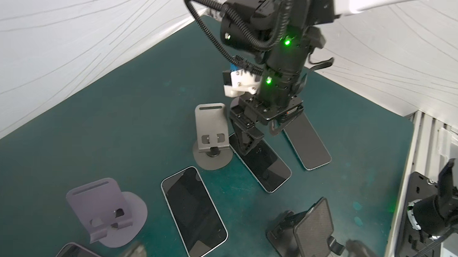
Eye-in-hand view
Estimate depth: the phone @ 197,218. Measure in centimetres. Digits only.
37.2
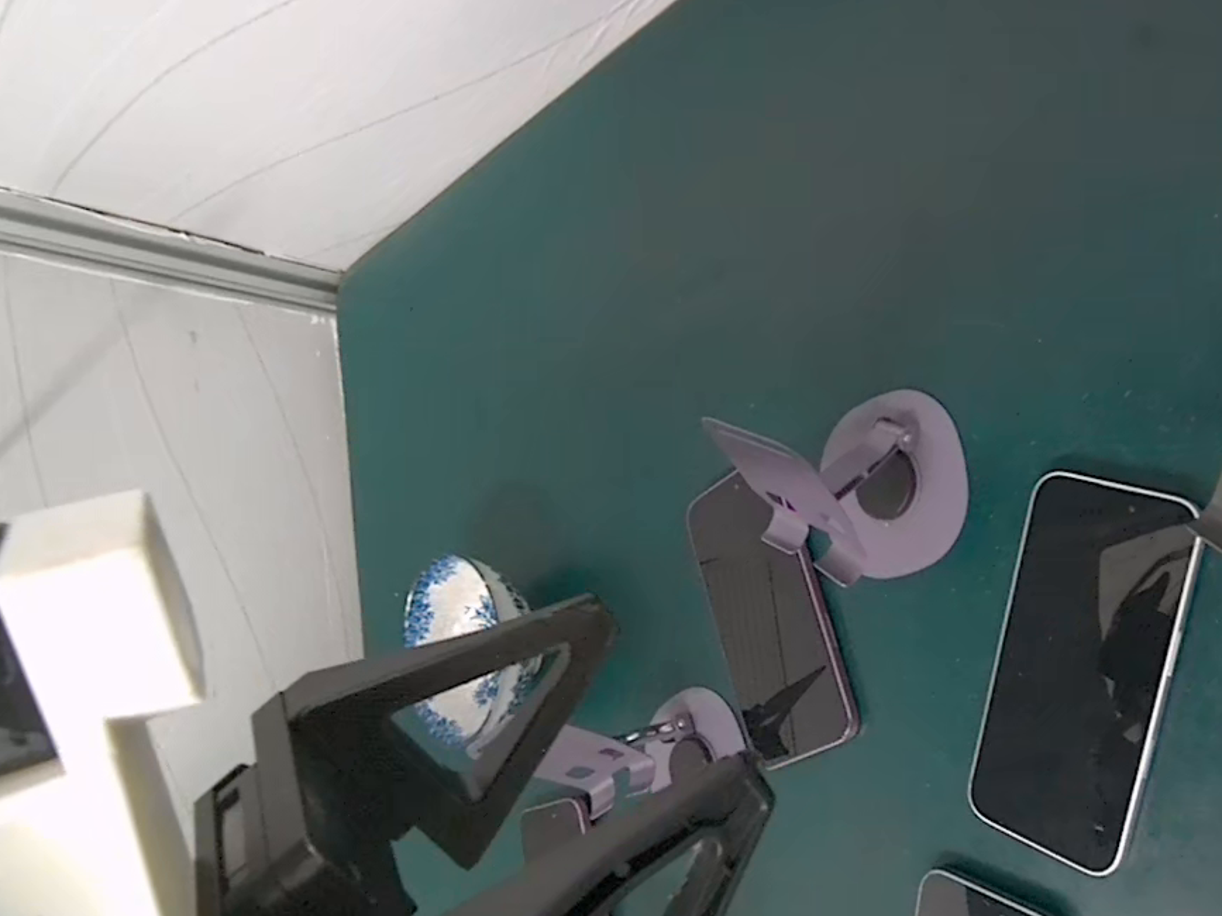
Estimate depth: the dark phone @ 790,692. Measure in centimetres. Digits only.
50.5
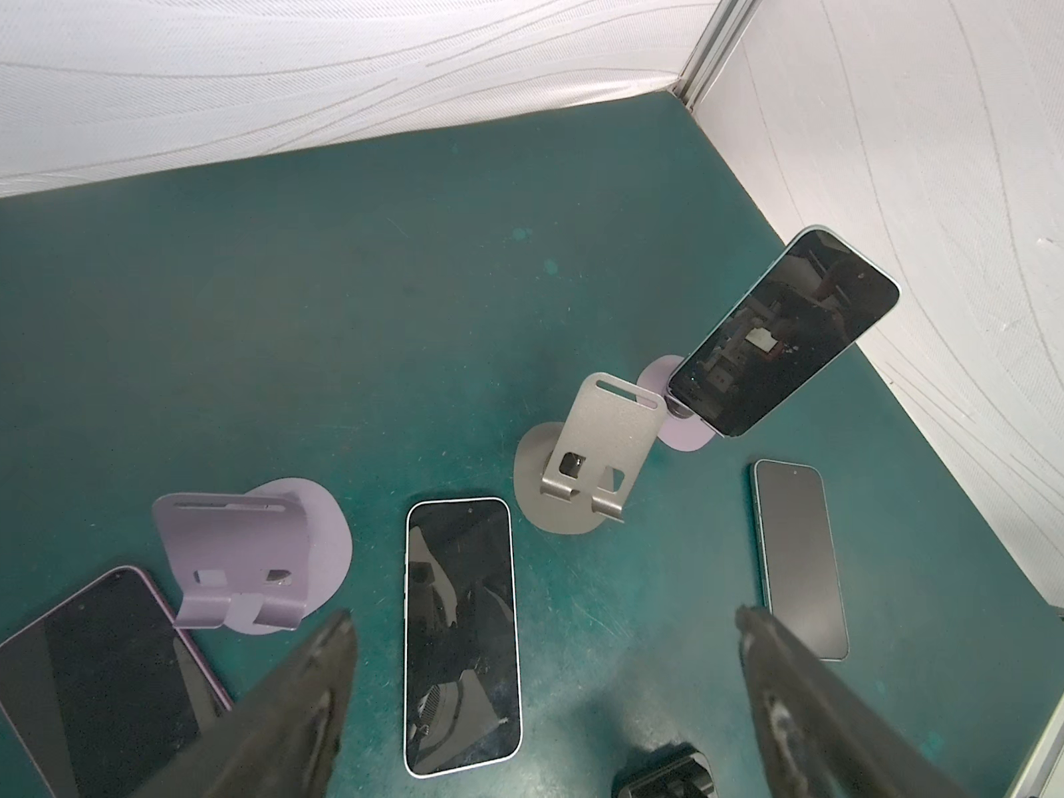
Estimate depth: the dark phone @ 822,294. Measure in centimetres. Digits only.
27.7
